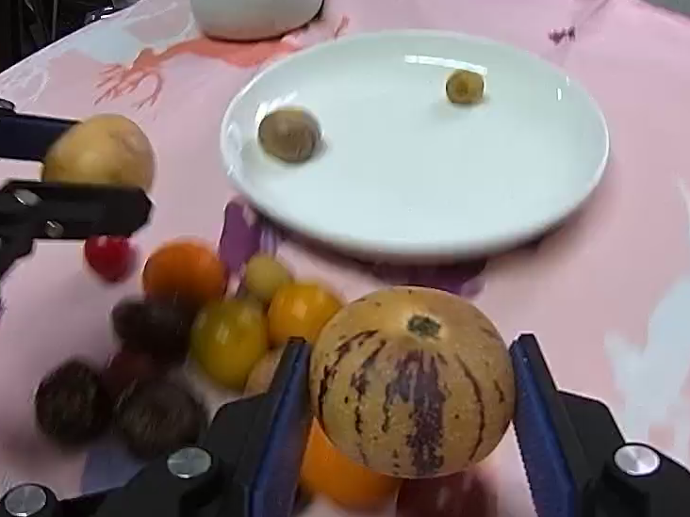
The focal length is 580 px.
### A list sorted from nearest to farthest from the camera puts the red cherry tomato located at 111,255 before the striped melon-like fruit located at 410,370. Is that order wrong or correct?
Wrong

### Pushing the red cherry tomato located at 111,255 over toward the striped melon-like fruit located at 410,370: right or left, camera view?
Right

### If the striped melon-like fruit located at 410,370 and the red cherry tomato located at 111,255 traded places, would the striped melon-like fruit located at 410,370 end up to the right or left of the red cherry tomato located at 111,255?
Left

